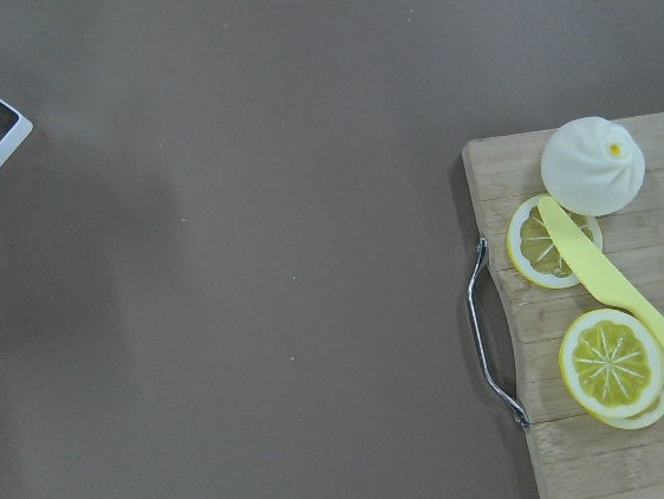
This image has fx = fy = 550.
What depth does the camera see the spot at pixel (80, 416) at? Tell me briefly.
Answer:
Depth: 12.7 inches.
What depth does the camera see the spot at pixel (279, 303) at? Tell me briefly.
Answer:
It's about 13.3 inches away.
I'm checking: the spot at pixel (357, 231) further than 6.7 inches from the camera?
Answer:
yes
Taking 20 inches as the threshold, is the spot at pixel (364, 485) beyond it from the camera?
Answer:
no
